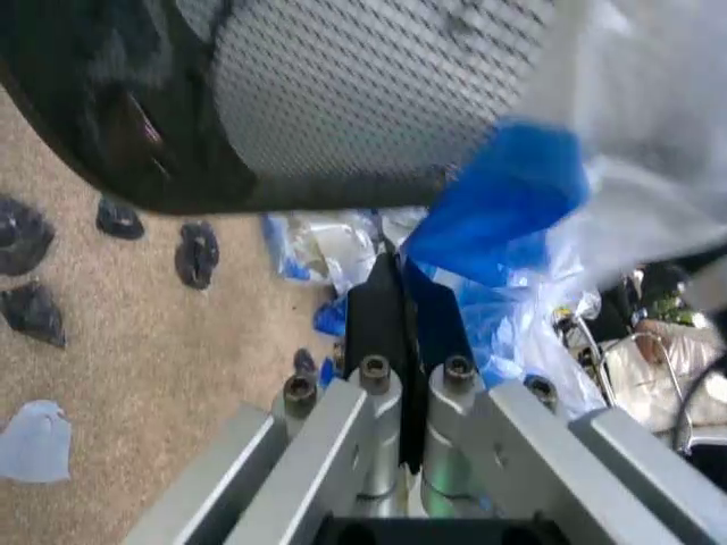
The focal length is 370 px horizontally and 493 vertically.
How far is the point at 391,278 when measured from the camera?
13.5 centimetres

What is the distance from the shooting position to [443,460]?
0.096 metres

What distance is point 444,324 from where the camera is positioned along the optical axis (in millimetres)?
114

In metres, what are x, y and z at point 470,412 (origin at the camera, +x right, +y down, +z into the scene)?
(0.026, 0.024, 0.089)

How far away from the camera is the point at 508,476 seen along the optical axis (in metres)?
0.077

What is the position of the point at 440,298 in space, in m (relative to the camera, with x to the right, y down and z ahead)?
(0.026, 0.005, 0.124)

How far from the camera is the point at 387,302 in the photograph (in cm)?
12.5

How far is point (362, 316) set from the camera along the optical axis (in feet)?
0.390

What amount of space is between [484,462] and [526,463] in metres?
0.015

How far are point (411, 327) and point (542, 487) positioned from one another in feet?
0.173

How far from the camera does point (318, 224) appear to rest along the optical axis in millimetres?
688

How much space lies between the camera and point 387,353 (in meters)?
0.108

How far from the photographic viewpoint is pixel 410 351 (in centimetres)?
10.9

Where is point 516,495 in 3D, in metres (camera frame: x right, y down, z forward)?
(0.031, 0.033, 0.075)
